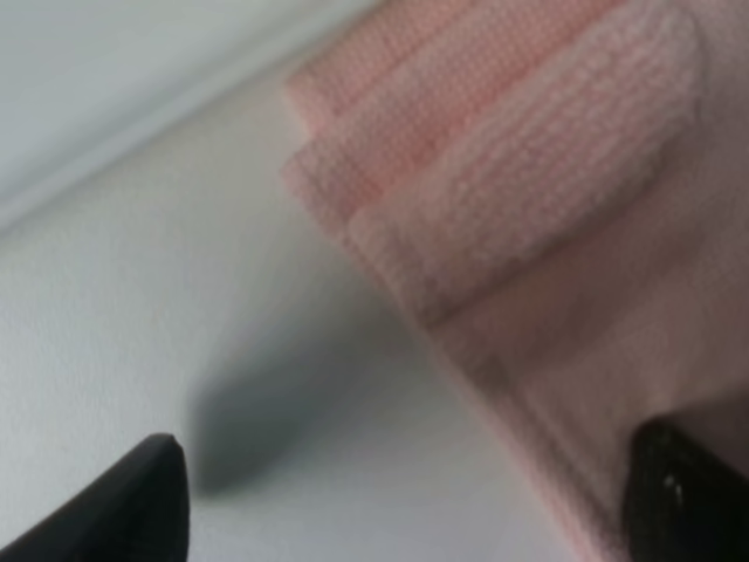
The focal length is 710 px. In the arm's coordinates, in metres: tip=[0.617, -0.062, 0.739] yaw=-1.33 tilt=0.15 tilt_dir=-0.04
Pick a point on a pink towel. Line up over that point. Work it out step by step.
Pink towel: pixel (570, 272)
Spot straight below the gripper: (400, 454)
Error right in the picture ≈ 0.027 m
Error up in the picture ≈ 0.034 m
Picture right, in the arm's axes = (cos(yaw), sin(yaw)) = (cos(-1.33), sin(-1.33)) = (0.238, -0.971)
Picture up, in the arm's axes = (-sin(yaw), cos(yaw)) = (0.971, 0.238)
Move = error right * picture right + error up * picture up = 0.027 * (0.238, -0.971) + 0.034 * (0.971, 0.238) = (0.039, -0.018) m
Goal = tip + move = (0.617, -0.062) + (0.039, -0.018) = (0.656, -0.080) m
Distance to move = sqrt(0.039^2 + (-0.018)^2) = 0.043 m
Lined up before moving (within 0.02 m)? 0.043 >= 0.02, so no
